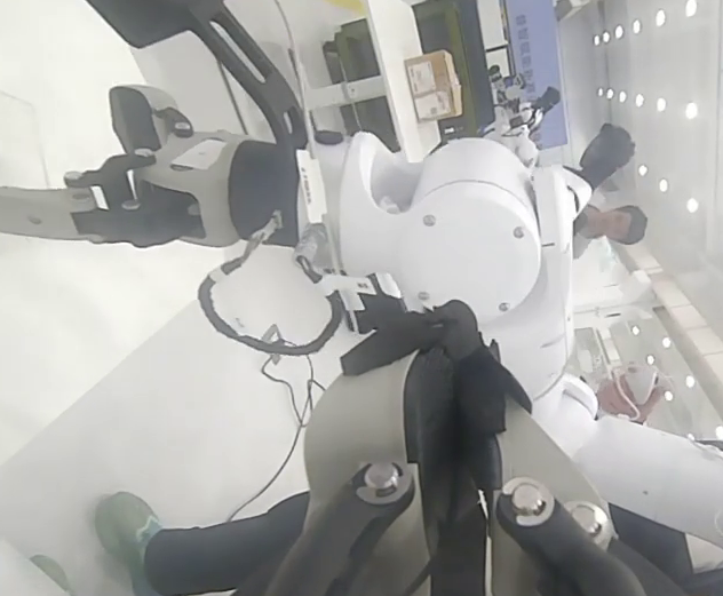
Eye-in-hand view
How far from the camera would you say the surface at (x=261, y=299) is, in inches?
80
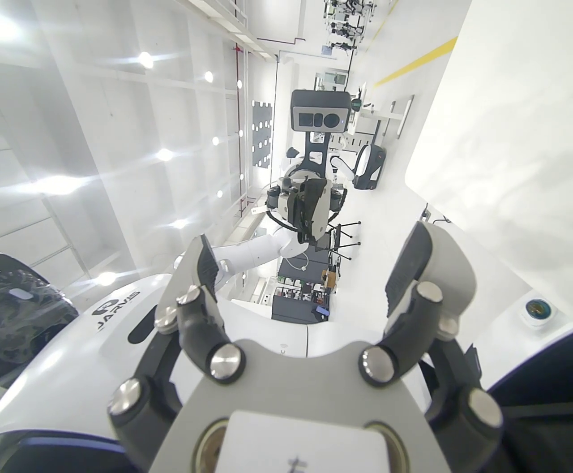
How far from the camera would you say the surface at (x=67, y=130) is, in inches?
139
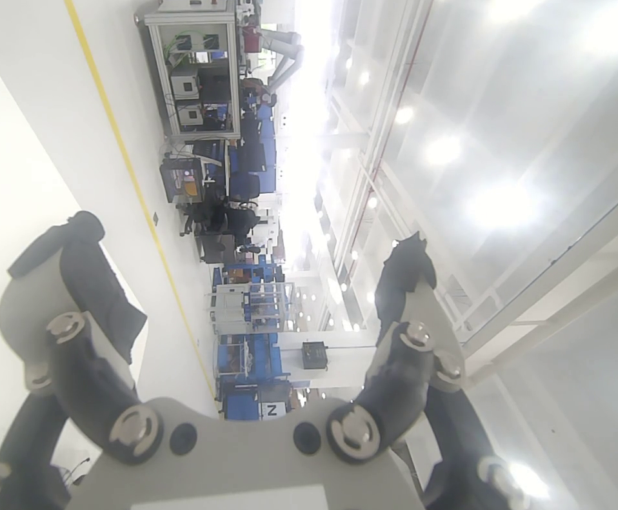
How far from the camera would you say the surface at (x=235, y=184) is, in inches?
151
